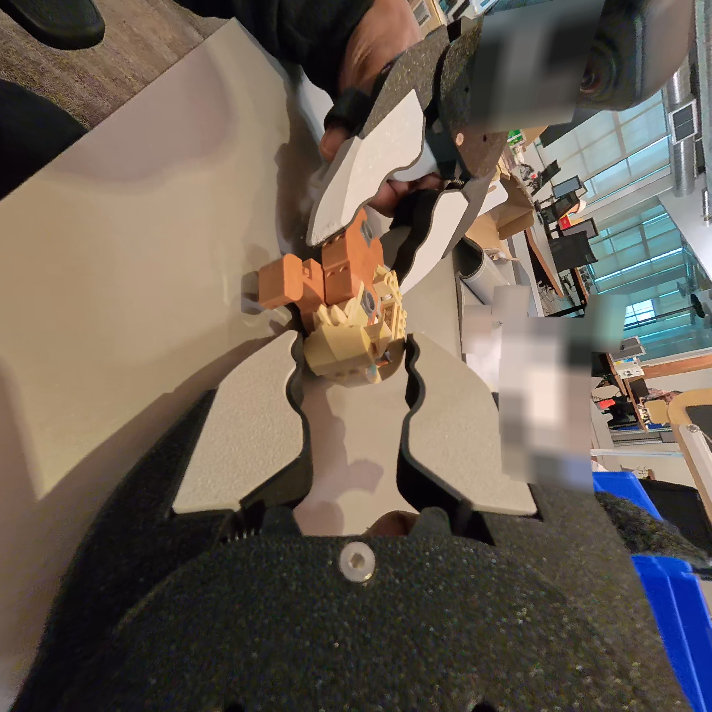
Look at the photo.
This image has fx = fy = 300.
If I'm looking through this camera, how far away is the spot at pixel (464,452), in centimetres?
7.4

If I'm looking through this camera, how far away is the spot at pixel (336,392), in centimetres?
17.6

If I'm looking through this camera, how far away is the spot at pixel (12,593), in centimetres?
7.6

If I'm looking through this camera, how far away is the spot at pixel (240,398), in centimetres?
8.8

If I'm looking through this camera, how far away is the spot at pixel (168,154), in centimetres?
14.3

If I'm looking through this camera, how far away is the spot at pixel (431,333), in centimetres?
28.7

